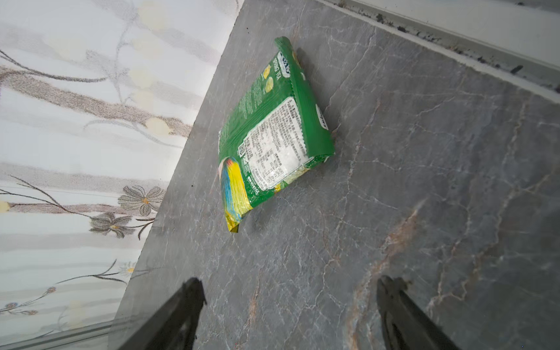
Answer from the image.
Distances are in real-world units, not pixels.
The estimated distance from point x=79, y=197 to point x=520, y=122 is 692 mm.
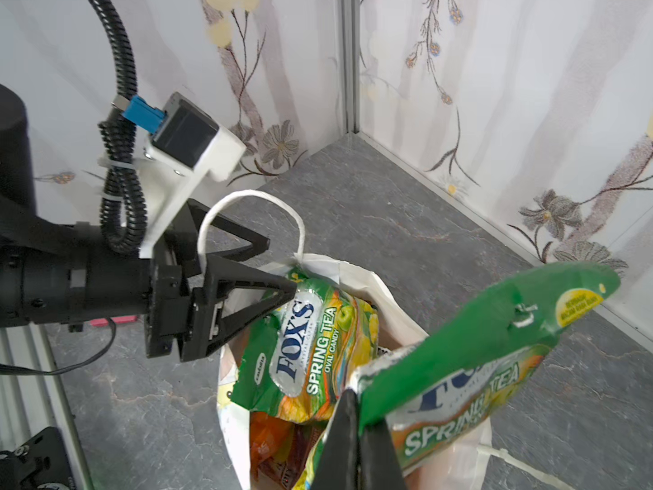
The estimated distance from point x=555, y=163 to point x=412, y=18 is 340 mm.
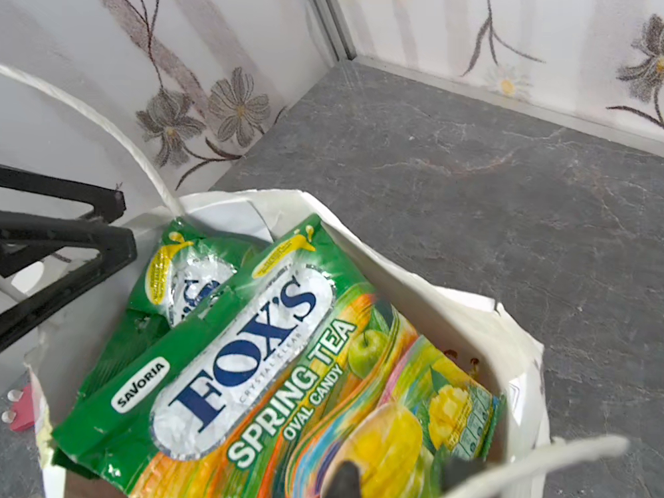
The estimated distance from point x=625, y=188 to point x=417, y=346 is 355 mm.
